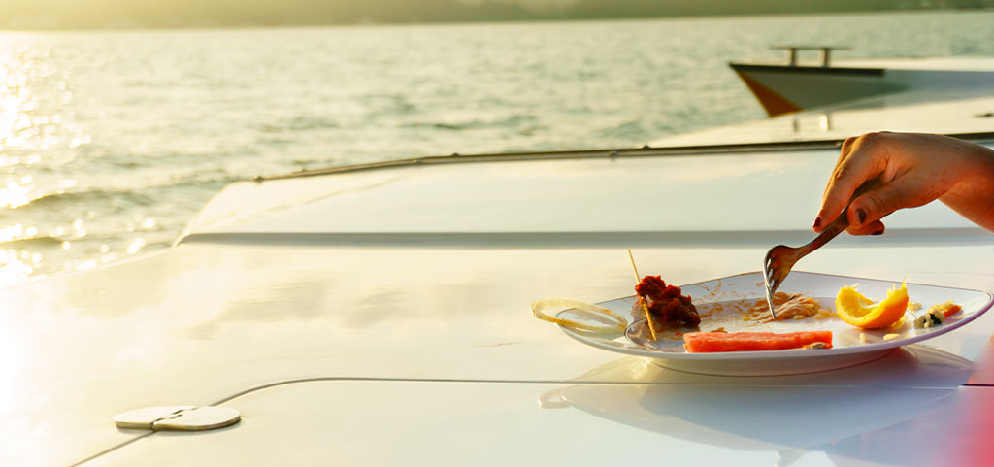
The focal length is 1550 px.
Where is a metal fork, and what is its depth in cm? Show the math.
Location: (792, 254)
Opposite edges: (765, 283), (878, 181)
Size in the image = sqrt((878 - 765)^2 + (283 - 181)^2) = 152 px
Actual size ≈ 10.2 cm
Depth = focal length * actual size / size in the image = 1550 * 10.2 / 152 = 104.0 cm
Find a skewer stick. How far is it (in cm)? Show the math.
Location: (643, 299)
Opposite edges: (628, 249), (655, 340)
Size in the image = sqrt((655 - 628)^2 + (340 - 249)^2) = 95 px
Actual size ≈ 6.2 cm
Depth = focal length * actual size / size in the image = 1550 * 6.2 / 95 = 101.2 cm
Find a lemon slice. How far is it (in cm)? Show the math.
Location: (581, 307)
Opposite edges: (532, 306), (627, 325)
Size in the image = sqrt((627 - 532)^2 + (325 - 306)^2) = 97 px
Actual size ≈ 6.5 cm
Depth = focal length * actual size / size in the image = 1550 * 6.5 / 97 = 103.9 cm
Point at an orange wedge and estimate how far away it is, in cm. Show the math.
Location: (870, 309)
Opposite edges: (835, 308), (907, 307)
Size in the image = sqrt((907 - 835)^2 + (308 - 307)^2) = 72 px
Actual size ≈ 4.6 cm
Depth = focal length * actual size / size in the image = 1550 * 4.6 / 72 = 99.0 cm
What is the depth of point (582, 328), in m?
1.014
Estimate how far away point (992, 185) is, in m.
1.086
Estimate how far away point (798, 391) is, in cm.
96.6
